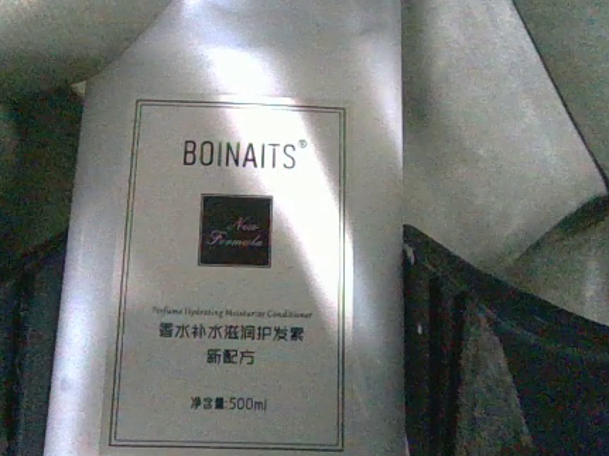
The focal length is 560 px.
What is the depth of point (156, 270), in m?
0.113
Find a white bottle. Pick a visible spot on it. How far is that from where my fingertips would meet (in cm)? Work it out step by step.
Where the fingertips would meet: at (242, 233), depth: about 14.9 cm
White bottle: at (229, 355), depth: about 11.0 cm
Ahead = object depth - fingertip depth = 11.0 - 14.9 = -3.9 cm
Right of the fingertips: about 0.0 cm
Down from the fingertips: about 2.0 cm
Total distance = sqrt(ahead^2 + right^2 + down^2) = sqrt((-3.9)^2 + 0.0^2 + 2.0^2) = 4.4 cm
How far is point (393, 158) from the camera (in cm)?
12.2
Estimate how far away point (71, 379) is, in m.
0.106
